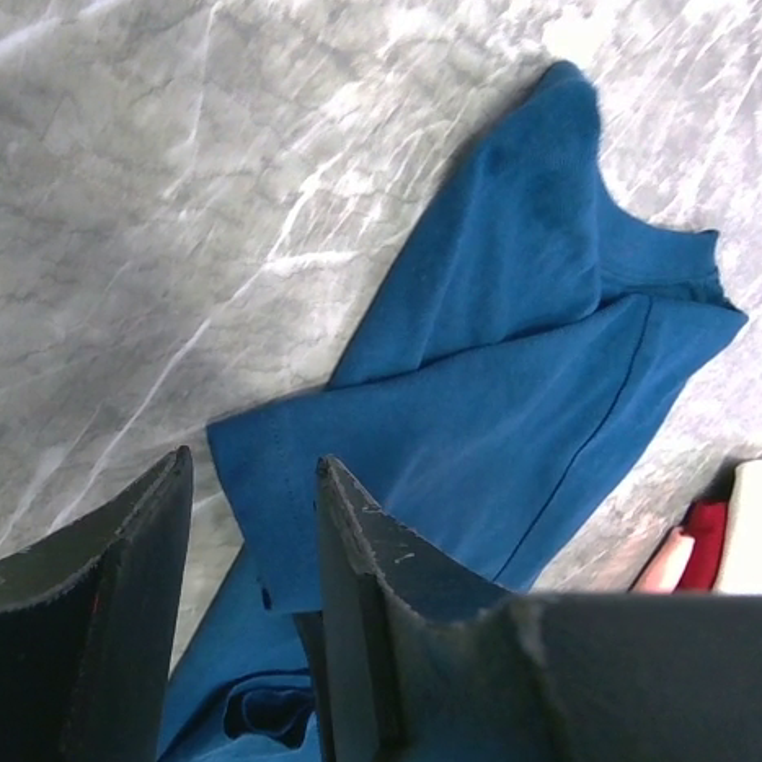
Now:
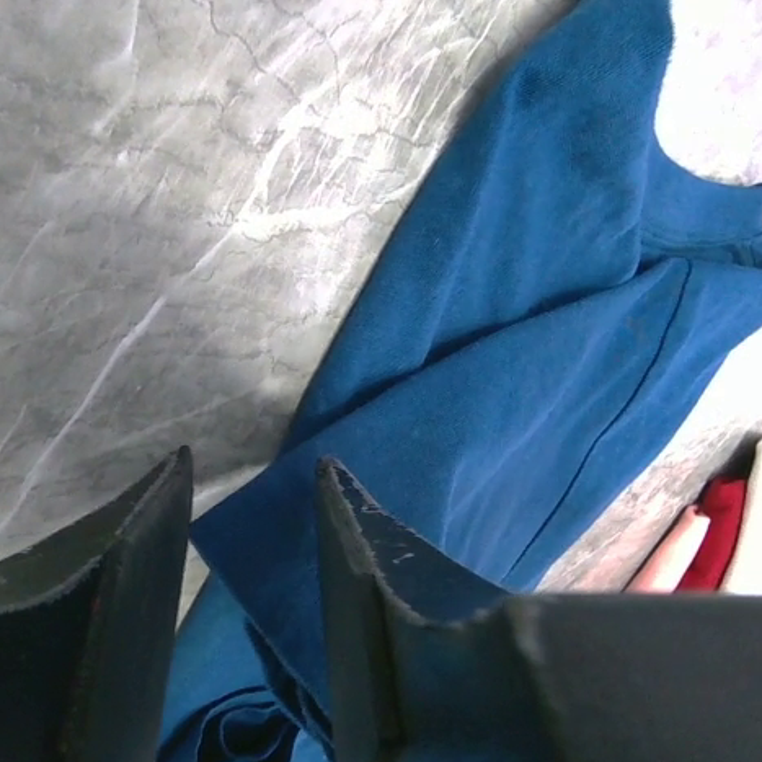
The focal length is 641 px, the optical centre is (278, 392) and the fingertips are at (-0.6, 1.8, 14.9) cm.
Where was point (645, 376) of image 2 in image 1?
[616, 398]
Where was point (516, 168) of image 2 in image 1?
[488, 220]
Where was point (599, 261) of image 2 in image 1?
[565, 295]
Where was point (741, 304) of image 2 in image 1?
[699, 335]
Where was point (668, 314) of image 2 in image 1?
[633, 343]
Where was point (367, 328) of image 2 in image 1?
[368, 348]
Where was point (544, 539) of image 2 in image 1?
[531, 542]
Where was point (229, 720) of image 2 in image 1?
[249, 698]
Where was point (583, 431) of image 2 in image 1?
[561, 443]
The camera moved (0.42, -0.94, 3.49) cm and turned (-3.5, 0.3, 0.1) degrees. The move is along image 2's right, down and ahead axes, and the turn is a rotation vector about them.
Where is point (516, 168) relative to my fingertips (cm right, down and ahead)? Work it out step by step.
Match in image 1: (488, 220)
Lens distortion: small
Corrected for the turn = (488, 220) rotated by (3.5, -0.3, -0.1) degrees = (488, 177)
Parallax in x = 488 − 516 = -28 px
Pixels from centre = 488 − 278 = 210 px
Depth = (focal length × move right − pixels from centre × move ahead) / parallax = (641 × 0.42 − 210 × 3.49) / (-28) = (269.22 − 732.9) / (-28) = -463.68 / (-28) = 16.6 cm
Right of the camera = (x − centre x) × depth / focal length = (516 − 278) × 16.6 / 641 = 6.2 cm
Down from the camera = (y − centre y) × depth / focal length = (168 − 392) × 16.6 / 641 = -5.8 cm
From the fingertips = (right, down, depth) − fingertips = (6.2, -5.8, 16.6) − (-0.6, 1.8, 14.9) = (6.8, -7.6, 1.7) cm
Would the fingertips close on that exact spot? no
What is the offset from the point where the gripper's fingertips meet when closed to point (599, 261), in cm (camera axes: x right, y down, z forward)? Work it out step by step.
Match in image 1: (565, 295)
Lens distortion: small
Corrected for the turn = (565, 295) rotated by (3.5, -0.3, -0.1) degrees = (564, 254)
Parallax in x = 564 − 599 = -35 px
Pixels from centre = 564 − 278 = 286 px
Depth = (focal length × move right − pixels from centre × move ahead) / parallax = (641 × 0.42 − 286 × 3.49) / (-35) = (269.22 − 998.14) / (-35) = -728.92 / (-35) = 20.8 cm
Right of the camera = (x − centre x) × depth / focal length = (599 − 278) × 20.8 / 641 = 10.4 cm
Down from the camera = (y − centre y) × depth / focal length = (261 − 392) × 20.8 / 641 = -4.3 cm
From the fingertips = (right, down, depth) − fingertips = (10.4, -4.3, 20.8) − (-0.6, 1.8, 14.9) = (11.0, -6.1, 5.9) cm
Would the fingertips close on that exact spot? no
